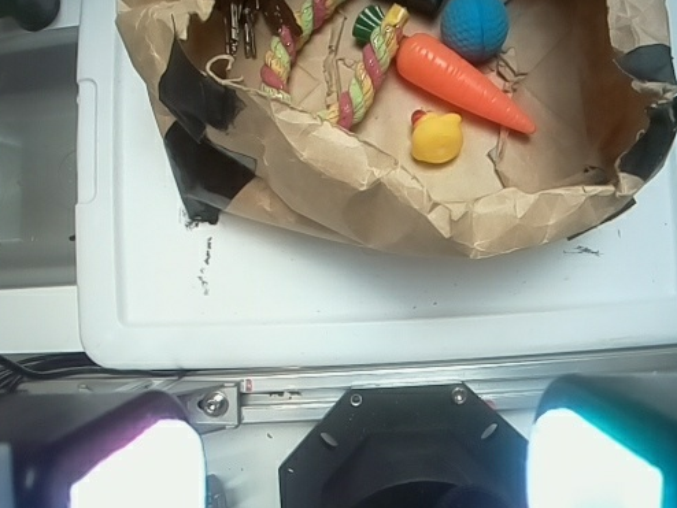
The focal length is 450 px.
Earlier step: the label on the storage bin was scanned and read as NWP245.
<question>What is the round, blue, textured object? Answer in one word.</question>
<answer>Ball</answer>
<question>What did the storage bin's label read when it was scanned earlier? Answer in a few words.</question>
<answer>It read NWP245.</answer>
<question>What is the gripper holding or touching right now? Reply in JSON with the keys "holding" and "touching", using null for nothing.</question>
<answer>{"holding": null, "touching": null}</answer>
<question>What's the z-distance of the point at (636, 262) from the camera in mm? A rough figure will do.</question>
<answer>270 mm</answer>
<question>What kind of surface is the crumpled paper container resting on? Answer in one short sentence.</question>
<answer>It is resting on a white plastic surface with a raised rim.</answer>
